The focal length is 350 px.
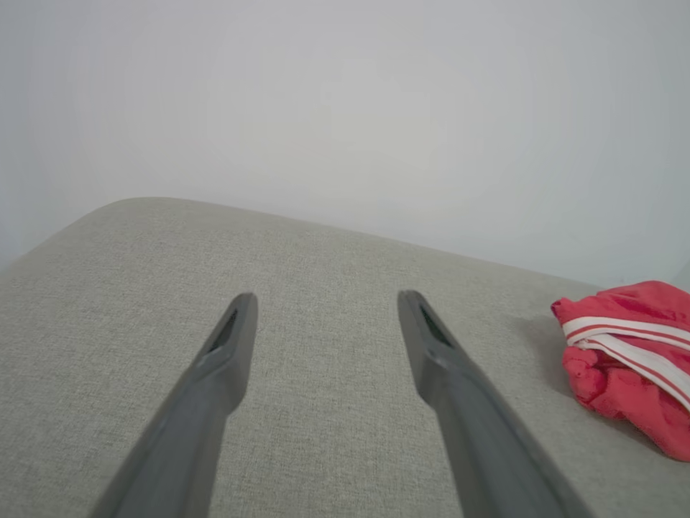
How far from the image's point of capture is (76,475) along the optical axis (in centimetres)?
17.7

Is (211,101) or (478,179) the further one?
(478,179)

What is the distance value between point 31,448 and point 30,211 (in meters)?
0.570

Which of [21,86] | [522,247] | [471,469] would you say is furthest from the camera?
[522,247]

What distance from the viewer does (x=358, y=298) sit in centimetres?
32.9

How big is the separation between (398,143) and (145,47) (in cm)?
39.6

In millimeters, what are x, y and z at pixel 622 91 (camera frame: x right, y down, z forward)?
(455, -274, 570)

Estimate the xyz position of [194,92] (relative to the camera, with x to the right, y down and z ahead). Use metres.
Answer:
(-0.223, -0.246, 0.500)

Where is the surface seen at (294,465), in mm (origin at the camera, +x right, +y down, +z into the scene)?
(-30, 122, 209)

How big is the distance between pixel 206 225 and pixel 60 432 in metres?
0.257

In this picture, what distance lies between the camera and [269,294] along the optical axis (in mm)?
318

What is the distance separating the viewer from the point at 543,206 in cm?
66.7

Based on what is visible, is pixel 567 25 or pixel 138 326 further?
pixel 567 25

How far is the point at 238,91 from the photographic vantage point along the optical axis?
1.659ft

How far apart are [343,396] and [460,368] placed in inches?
7.45

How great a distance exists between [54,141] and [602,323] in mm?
730

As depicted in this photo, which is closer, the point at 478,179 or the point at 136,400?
the point at 136,400

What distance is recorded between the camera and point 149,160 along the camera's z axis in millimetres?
545

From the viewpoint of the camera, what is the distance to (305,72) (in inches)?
19.77

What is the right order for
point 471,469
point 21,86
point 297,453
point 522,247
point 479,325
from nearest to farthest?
point 471,469 → point 297,453 → point 479,325 → point 21,86 → point 522,247

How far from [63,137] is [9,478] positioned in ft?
1.741

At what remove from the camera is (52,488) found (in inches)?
6.70

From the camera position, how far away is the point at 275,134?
54.4 centimetres
